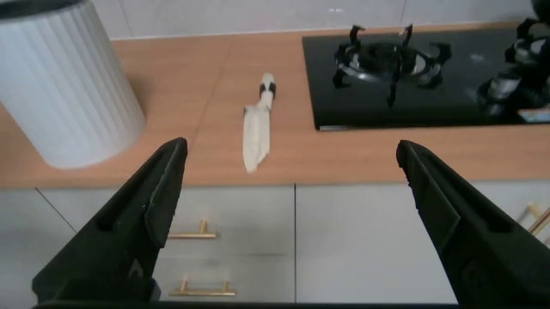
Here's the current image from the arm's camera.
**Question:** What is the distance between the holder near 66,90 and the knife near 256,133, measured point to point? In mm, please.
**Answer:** 244 mm

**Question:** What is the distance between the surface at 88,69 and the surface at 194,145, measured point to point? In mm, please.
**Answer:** 168 mm

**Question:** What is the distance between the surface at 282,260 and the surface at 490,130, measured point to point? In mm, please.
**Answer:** 444 mm

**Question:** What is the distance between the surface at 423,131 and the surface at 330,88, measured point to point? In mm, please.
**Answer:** 169 mm

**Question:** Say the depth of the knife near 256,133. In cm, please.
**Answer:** 39.6 cm

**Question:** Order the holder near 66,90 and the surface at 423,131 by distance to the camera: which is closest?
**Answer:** the holder near 66,90

